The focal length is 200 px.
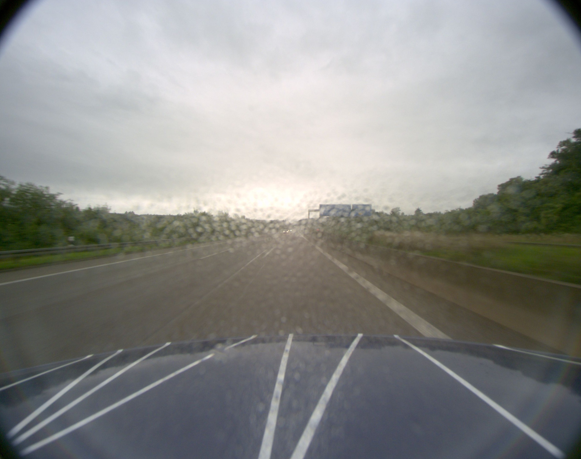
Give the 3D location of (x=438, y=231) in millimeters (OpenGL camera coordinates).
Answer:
(29220, -436, -40073)

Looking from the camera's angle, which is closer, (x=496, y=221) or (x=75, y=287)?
(x=75, y=287)

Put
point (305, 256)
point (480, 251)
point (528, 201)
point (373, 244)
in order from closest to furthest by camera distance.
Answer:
point (480, 251)
point (373, 244)
point (305, 256)
point (528, 201)

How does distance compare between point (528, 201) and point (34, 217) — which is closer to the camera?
point (34, 217)

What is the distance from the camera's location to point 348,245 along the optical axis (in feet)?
39.0

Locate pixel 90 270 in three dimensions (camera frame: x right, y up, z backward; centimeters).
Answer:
(-907, -187, -934)

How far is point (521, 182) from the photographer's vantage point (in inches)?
1357

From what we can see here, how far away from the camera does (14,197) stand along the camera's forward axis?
49.2ft

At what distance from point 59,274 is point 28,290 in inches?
122

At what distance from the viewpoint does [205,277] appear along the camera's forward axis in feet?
24.7

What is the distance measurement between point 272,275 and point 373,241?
16.4 ft

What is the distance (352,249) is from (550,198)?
38.4 m

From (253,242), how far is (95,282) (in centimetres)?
1881

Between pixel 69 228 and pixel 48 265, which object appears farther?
pixel 69 228

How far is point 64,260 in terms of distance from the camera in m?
11.7

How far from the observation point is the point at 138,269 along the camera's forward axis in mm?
9476

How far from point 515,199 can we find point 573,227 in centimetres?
1201

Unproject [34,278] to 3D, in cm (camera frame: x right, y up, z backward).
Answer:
(-977, -189, -787)

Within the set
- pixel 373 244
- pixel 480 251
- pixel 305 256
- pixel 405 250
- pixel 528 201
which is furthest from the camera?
pixel 528 201

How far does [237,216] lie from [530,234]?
219 ft

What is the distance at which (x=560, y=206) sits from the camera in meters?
23.0

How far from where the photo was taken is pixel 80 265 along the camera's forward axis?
10.9 meters

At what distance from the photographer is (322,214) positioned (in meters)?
60.1
